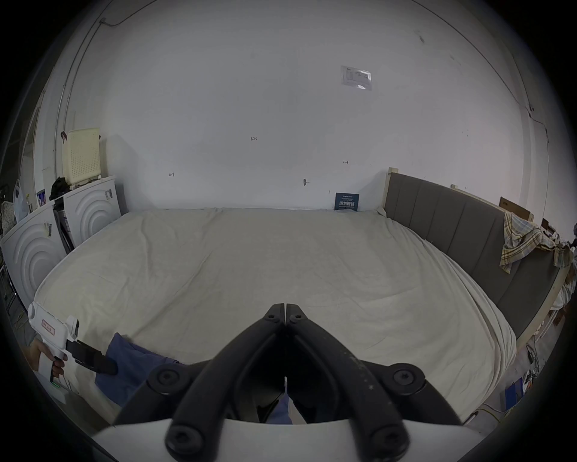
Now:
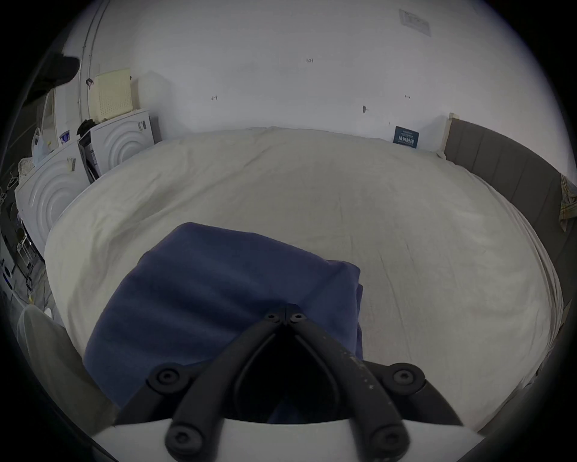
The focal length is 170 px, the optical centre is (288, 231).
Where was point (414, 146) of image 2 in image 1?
[355, 209]
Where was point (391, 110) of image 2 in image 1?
[330, 178]
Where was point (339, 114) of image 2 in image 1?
[282, 189]
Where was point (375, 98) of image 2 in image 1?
[314, 170]
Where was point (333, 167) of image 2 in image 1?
[255, 280]
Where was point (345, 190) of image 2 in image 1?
[257, 308]
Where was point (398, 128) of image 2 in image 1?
[338, 194]
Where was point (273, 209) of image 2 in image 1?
[207, 331]
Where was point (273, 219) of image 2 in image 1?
[206, 340]
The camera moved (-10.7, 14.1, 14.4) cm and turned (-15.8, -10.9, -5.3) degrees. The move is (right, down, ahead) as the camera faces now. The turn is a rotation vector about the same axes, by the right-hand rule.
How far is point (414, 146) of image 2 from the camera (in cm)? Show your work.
Match in image 1: (355, 209)
Lens distortion: too large to triangulate
Depth by eye ≈ 82.8 cm
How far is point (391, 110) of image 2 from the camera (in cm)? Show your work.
Match in image 1: (330, 178)
Lens distortion: too large to triangulate
Depth by eye ≈ 73.6 cm
